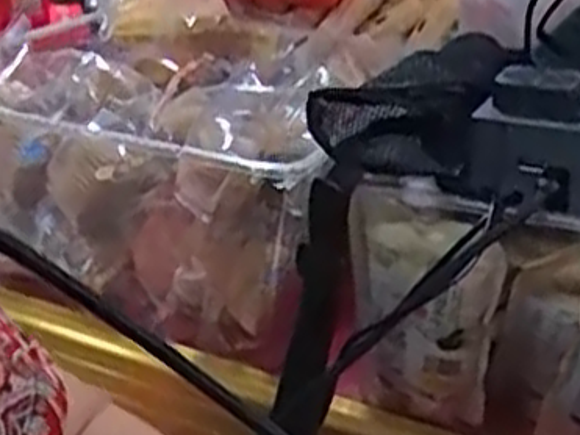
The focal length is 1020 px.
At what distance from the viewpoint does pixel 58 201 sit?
65.3cm

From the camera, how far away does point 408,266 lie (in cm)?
55.6

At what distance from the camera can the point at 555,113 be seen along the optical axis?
1.682 ft

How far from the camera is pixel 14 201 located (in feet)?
2.142

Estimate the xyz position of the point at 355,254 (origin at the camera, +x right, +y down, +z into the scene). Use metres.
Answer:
(0.035, 0.020, 0.556)

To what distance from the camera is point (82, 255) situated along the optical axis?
2.161ft

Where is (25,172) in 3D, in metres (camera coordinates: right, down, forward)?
(-0.169, -0.028, 0.650)

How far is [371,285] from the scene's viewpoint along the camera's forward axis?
0.559 metres

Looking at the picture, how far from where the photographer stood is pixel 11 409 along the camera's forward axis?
1.059 feet

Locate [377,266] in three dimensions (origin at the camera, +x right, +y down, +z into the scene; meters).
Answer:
(0.047, 0.027, 0.554)

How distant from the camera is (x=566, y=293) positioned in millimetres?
530

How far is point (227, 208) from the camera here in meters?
0.607

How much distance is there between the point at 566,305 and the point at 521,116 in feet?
0.341
